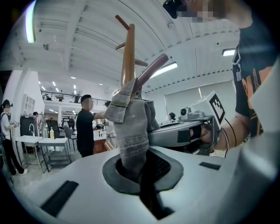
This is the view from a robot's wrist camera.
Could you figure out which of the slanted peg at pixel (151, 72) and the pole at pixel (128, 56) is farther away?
The pole is further away.

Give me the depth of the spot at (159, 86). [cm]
341.0 cm, roughly.

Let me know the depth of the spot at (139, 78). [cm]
11.9 cm or so.

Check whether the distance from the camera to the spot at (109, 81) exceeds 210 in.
Nope.

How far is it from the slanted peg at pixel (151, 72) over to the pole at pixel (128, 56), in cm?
About 9.3 cm, straight-line.

